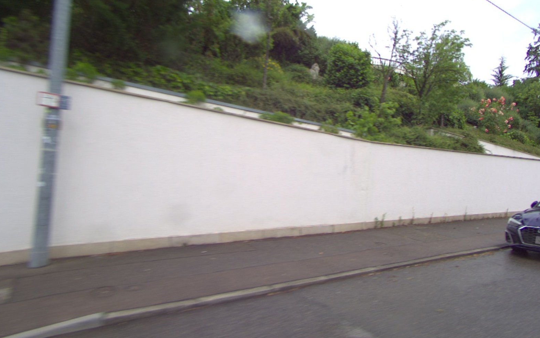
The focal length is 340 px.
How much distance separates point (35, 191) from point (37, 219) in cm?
40

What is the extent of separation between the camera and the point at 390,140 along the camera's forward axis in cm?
990

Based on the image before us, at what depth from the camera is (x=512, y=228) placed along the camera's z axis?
6.90 m

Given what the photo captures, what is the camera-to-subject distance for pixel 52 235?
5.43 m

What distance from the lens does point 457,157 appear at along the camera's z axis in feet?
37.5

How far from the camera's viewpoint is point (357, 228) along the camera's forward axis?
883cm

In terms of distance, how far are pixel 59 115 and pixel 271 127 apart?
156 inches

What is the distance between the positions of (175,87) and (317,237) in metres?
4.74

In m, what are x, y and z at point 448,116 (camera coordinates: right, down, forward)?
(8.14, -2.32, 15.42)

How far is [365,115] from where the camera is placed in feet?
34.6

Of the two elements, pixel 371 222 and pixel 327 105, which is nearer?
pixel 371 222

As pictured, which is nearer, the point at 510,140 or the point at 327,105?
the point at 327,105

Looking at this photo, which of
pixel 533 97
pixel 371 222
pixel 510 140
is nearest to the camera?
pixel 371 222

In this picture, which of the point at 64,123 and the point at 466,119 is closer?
the point at 64,123

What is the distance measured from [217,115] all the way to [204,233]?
2279 millimetres

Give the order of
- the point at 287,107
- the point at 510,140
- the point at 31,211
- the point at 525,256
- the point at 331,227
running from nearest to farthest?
the point at 31,211 < the point at 525,256 < the point at 331,227 < the point at 287,107 < the point at 510,140

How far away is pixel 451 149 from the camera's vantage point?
11.2m

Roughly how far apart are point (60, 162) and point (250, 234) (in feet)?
12.2

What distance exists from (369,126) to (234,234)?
554 cm

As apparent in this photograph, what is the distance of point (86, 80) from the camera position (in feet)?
21.1

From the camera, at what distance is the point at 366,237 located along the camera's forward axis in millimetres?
7724

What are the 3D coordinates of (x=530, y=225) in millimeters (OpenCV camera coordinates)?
(5191, 1081, 6672)

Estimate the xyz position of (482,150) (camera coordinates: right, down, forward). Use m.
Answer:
(8.16, -0.67, 12.90)
